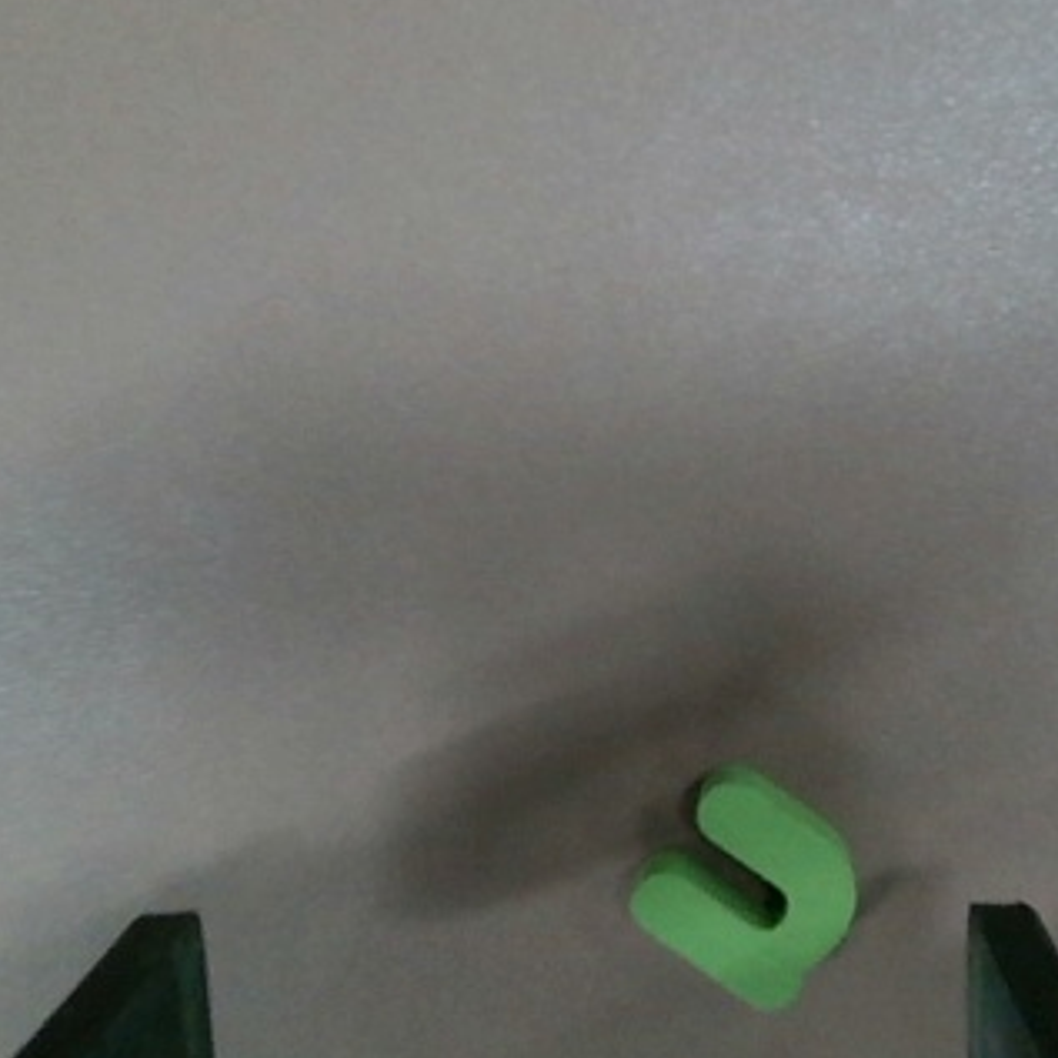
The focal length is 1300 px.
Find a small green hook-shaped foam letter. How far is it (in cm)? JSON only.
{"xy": [752, 939], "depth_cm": 16.4}
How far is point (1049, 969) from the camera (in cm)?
12.9
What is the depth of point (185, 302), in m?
0.17
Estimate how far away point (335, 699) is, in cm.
16.9
